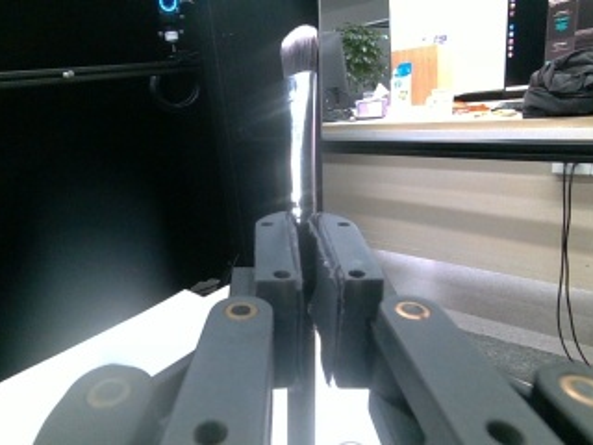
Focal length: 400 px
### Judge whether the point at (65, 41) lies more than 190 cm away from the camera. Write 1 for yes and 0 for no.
0

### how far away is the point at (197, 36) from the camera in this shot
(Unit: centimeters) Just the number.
132.2

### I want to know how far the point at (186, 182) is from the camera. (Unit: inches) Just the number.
56.6

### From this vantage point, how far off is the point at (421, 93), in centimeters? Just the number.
194.0

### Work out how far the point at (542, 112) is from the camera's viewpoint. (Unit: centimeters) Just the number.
112.6

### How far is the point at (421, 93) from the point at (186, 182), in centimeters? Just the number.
120.0

